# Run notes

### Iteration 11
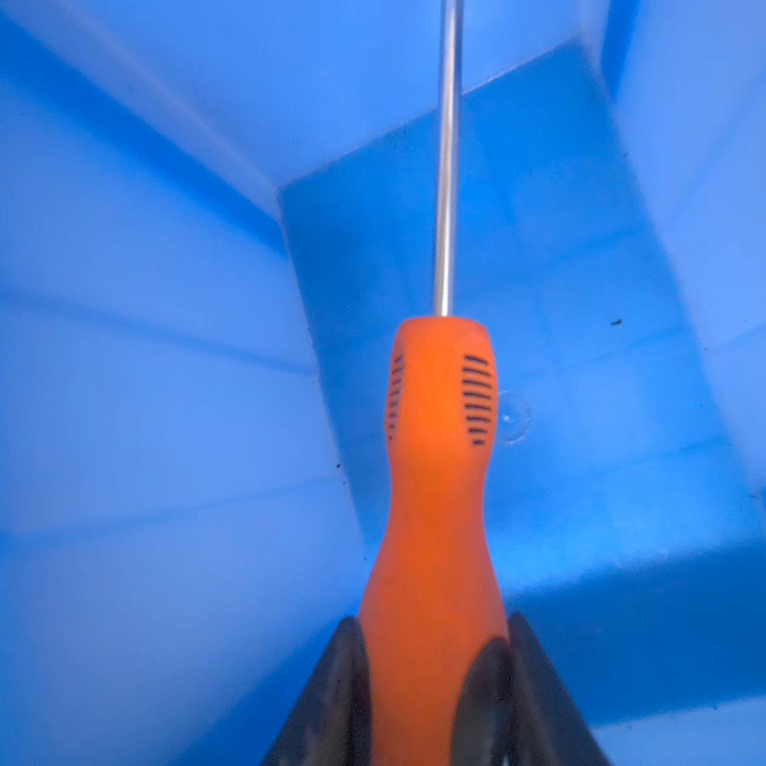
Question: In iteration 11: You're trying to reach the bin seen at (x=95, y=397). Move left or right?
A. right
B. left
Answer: B.


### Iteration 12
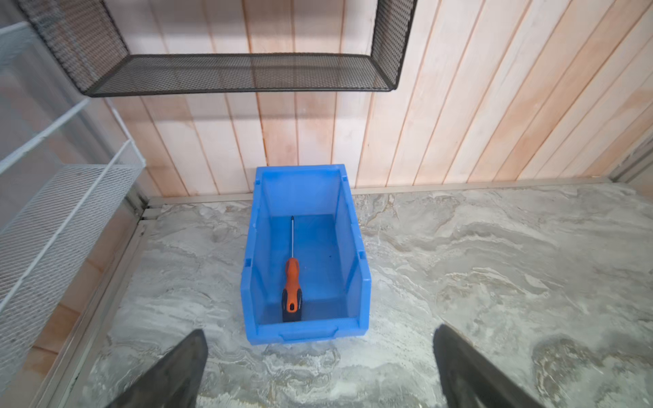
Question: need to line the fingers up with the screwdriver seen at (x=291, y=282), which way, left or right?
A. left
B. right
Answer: A.

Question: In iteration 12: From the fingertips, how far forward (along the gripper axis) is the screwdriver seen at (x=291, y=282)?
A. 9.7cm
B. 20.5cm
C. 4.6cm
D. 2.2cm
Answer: B.

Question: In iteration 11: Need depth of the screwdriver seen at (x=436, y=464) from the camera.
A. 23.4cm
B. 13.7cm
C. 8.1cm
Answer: C.

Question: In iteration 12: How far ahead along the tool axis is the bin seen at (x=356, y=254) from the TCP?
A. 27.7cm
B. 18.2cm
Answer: B.

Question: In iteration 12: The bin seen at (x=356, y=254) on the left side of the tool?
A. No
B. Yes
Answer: A.

